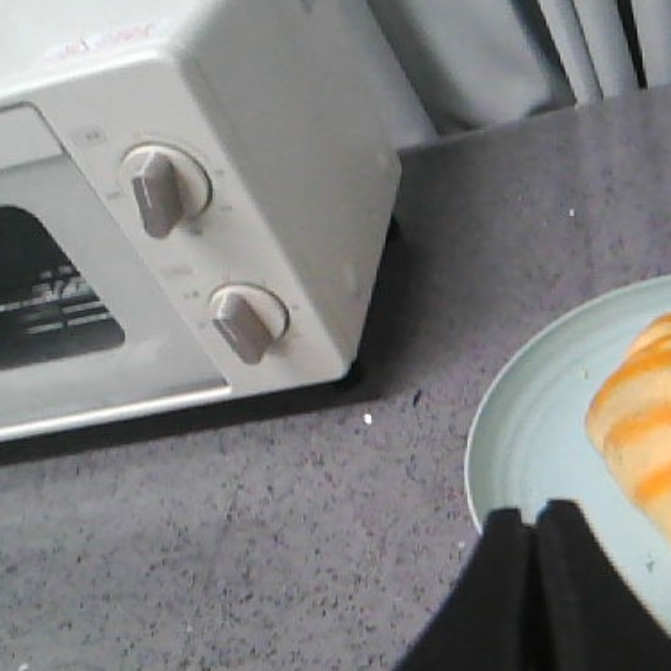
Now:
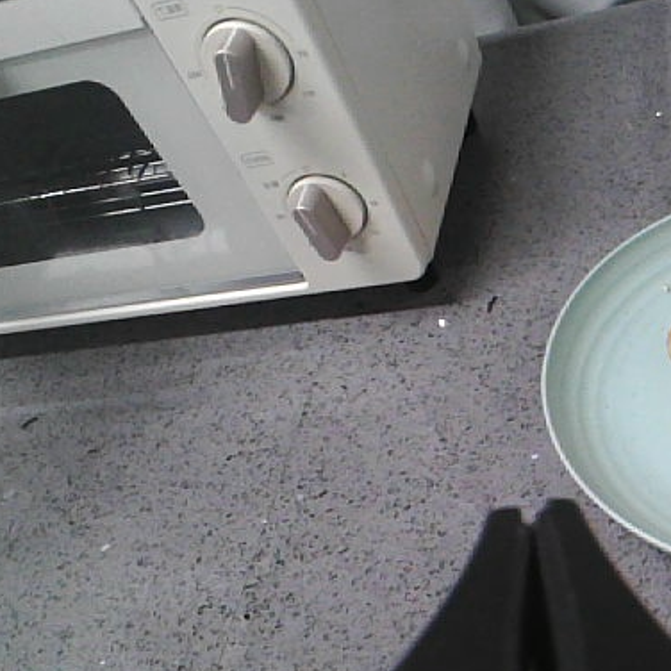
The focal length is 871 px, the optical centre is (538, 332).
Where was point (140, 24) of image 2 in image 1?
[59, 151]
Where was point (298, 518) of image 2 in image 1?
[224, 623]
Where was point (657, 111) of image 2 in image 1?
[570, 210]
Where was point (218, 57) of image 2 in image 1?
[136, 179]
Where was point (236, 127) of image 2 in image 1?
[155, 243]
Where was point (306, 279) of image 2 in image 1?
[229, 384]
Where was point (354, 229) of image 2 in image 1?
[275, 333]
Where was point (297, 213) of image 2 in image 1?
[217, 321]
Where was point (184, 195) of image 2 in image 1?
[105, 309]
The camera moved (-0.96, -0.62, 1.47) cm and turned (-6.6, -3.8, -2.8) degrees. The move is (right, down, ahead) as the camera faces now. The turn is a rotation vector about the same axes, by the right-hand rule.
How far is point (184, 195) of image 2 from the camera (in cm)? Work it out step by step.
Match in image 1: (105, 309)
Lens distortion: small
Corrected for the turn = (105, 309) rotated by (6.6, 3.8, 2.8) degrees = (175, 191)
Shift in x = 175 - 184 = -9 px, too small to triangulate
Depth ≈ 43.8 cm
